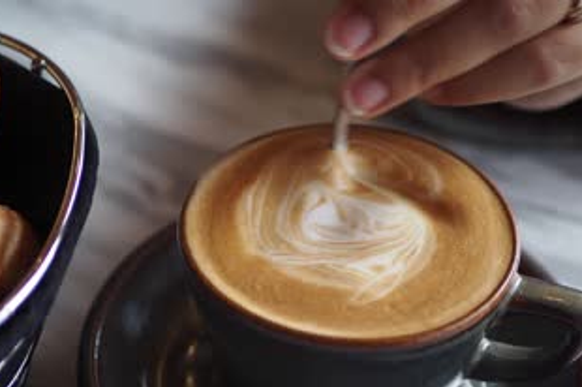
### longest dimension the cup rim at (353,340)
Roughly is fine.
4 inches

